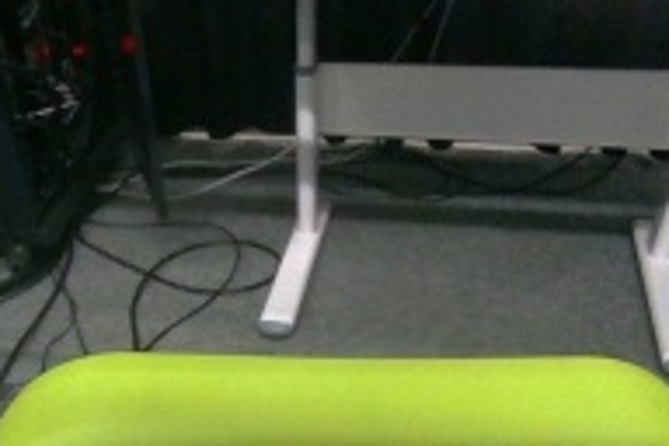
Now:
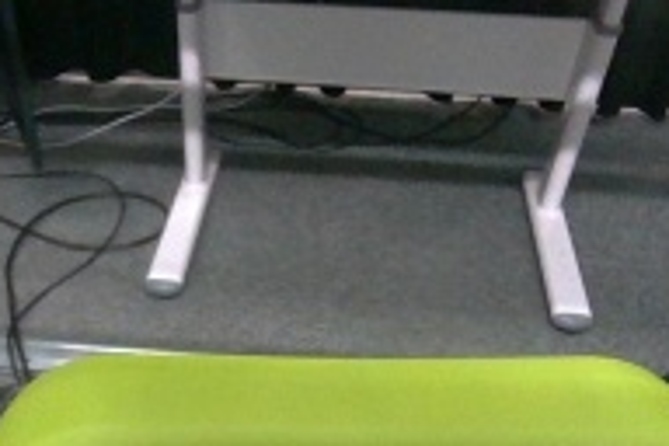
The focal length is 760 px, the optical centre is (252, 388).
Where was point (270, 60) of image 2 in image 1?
[380, 117]
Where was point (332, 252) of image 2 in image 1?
[438, 298]
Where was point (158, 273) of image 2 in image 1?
[271, 315]
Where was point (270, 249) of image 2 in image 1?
[377, 294]
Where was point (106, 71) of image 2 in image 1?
[224, 129]
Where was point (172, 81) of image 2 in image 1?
[287, 137]
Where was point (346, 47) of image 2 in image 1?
[455, 103]
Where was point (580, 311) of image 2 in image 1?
out of view
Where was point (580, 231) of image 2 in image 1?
out of view
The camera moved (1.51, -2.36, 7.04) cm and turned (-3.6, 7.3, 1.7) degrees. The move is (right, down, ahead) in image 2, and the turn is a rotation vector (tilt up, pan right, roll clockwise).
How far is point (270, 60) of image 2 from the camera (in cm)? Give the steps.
Match in image 1: (380, 117)
Lens distortion: small
Without the rotation = (380, 117) rotated by (3.6, -7.3, -1.7) degrees = (275, 63)
Disparity in x = 275 − 270 = 5 px, too small to triangulate
Depth ≈ 146.8 cm
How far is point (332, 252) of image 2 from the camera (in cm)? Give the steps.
Match in image 1: (438, 298)
Lens distortion: small
Without the rotation = (438, 298) rotated by (3.6, -7.3, -1.7) degrees = (336, 248)
Disparity in x = 336 − 332 = 4 px, too small to triangulate
Depth ≈ 153.5 cm
